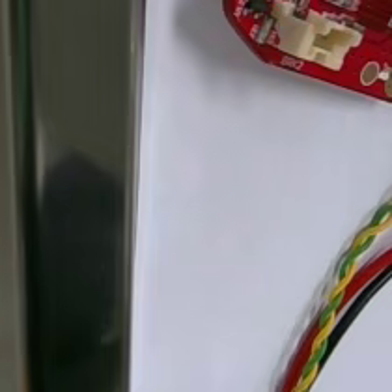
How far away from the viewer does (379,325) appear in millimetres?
161

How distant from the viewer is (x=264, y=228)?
13.3cm

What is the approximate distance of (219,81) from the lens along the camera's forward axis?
11.5 centimetres

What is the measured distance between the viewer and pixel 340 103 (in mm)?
128

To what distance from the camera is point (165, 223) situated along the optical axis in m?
0.123

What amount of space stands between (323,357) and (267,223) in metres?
0.038

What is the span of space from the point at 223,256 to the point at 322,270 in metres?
0.023

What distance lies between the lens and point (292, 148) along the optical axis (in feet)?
0.419

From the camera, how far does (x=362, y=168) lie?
137 mm

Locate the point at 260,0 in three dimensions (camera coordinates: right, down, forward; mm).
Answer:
(9, -28, 106)

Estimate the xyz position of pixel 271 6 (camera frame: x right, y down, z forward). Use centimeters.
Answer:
(1.1, -2.7, 10.7)

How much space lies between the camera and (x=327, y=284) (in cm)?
14.7

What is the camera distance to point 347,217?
0.141 meters

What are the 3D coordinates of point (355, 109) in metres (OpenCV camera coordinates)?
(0.027, -0.015, 0.130)
